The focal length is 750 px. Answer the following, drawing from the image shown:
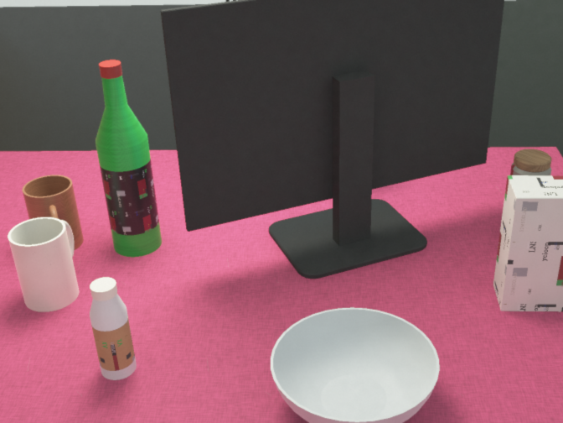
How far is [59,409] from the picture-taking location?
2.962 feet

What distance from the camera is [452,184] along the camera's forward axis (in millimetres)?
1352

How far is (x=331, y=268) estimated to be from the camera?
111.6cm

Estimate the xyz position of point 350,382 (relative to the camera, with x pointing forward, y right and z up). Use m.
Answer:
(0.915, 0.085, -0.209)

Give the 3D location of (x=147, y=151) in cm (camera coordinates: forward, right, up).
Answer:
(112.3, -20.0, 8.9)

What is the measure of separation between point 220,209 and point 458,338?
0.380m

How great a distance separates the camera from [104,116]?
1.093 m

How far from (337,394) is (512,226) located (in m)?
0.313

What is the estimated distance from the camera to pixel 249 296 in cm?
108.1

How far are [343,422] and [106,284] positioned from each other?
32.5cm

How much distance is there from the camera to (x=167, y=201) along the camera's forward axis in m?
1.334

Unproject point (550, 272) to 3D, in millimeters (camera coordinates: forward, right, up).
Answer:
(990, 359, -81)

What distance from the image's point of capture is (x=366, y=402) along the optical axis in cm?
88.4

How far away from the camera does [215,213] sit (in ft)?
3.571

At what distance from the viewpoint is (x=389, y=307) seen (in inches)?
41.18

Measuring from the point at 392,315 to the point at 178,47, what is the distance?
432mm

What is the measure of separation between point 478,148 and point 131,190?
1.835 ft
